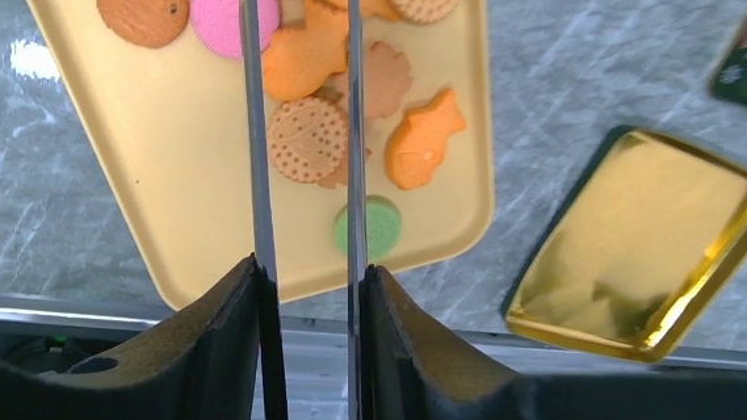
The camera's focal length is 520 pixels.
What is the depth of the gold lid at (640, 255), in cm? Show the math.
Real span ≈ 17.9 cm
Endpoints: (574, 348), (711, 155)
Span in the image = √((711 − 574)² + (348 − 155)²) = 237 px
Distance from the camera = focal length × real span / span in the image = 520 × 17.9 / 237 = 39.3 cm
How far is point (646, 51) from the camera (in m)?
0.321
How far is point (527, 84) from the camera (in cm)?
31.6
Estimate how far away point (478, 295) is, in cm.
38.9
